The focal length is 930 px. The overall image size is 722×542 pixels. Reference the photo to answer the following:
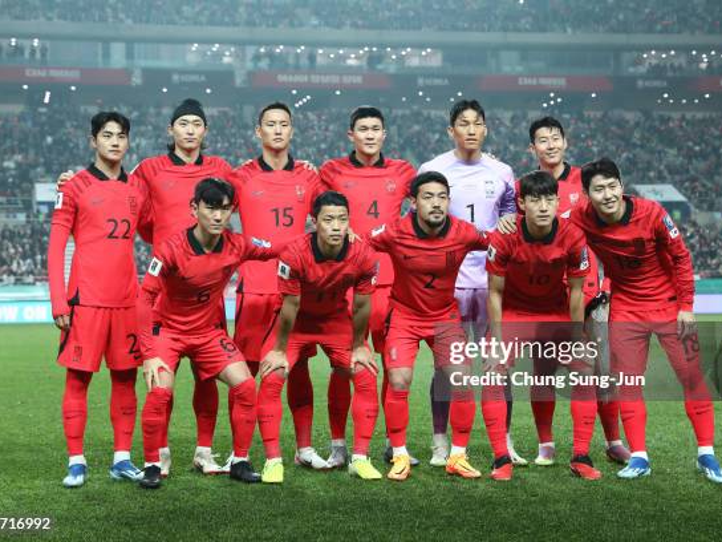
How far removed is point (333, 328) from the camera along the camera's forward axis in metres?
6.58

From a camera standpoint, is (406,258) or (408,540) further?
(406,258)

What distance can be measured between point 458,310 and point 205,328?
184 centimetres

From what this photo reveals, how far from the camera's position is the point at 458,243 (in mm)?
6477

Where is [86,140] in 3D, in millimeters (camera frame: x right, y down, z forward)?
(-12030, -5738, 40625)

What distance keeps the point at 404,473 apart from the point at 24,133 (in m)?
38.0

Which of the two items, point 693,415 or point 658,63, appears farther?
point 658,63

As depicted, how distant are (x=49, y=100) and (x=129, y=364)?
4059cm

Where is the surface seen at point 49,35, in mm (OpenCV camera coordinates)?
(-14365, -10873, 42719)

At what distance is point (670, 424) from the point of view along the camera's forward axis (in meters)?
8.73

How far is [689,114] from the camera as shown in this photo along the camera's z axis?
47.7 metres

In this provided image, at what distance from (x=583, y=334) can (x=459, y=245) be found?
1102 millimetres

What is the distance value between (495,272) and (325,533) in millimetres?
2360

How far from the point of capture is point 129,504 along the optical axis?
219 inches

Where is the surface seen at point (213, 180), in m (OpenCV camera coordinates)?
(-1.00, -0.61, 6.24)

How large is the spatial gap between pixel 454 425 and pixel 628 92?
43639 millimetres

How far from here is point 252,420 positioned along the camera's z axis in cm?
630

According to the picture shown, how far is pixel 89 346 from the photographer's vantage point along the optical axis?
245 inches

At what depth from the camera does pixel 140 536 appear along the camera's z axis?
480 centimetres

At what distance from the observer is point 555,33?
46.5m

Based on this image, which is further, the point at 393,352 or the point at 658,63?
the point at 658,63

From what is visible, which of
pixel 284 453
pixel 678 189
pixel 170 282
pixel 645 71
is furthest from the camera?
pixel 645 71

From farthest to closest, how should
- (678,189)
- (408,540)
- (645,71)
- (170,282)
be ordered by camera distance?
1. (645,71)
2. (678,189)
3. (170,282)
4. (408,540)
